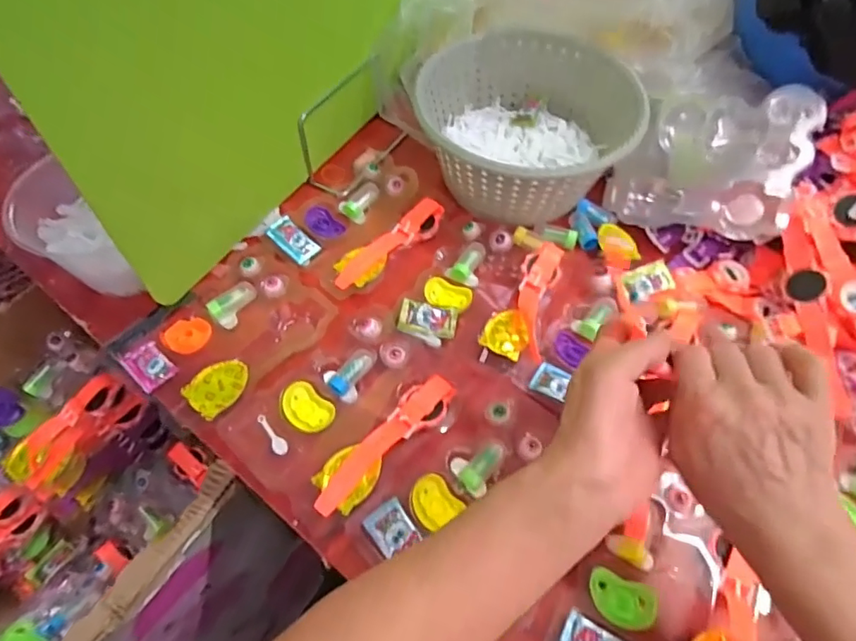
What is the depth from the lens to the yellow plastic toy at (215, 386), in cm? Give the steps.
Edge pixels: (193, 410), (243, 362)
Physical size across the line of sight ≈ 5.9 cm
Size in pixels = √((243 − 193)² + (410 − 362)²) = 69 px
Focal length ≈ 520 px
Distance = focal length × physical size / size in pixels = 520 × 5.9 / 69 = 44.5 cm
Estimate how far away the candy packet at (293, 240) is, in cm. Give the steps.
Edge pixels: (272, 222), (313, 259)
Physical size across the line of sight ≈ 5.6 cm
Size in pixels = √((313 − 272)² + (259 − 222)²) = 55 px
Distance = focal length × physical size / size in pixels = 520 × 5.6 / 55 = 52.9 cm
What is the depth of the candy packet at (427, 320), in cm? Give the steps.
Edge pixels: (399, 310), (456, 326)
Physical size across the line of sight ≈ 5.5 cm
Size in pixels = √((456 − 399)² + (326 − 310)²) = 59 px
Distance = focal length × physical size / size in pixels = 520 × 5.5 / 59 = 48.5 cm
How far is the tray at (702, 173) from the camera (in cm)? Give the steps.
Edge pixels: (616, 165), (809, 165)
Physical size across the line of sight ≈ 19.4 cm
Size in pixels = 809 − 616 = 193 px
Distance = focal length × physical size / size in pixels = 520 × 19.4 / 193 = 52.3 cm
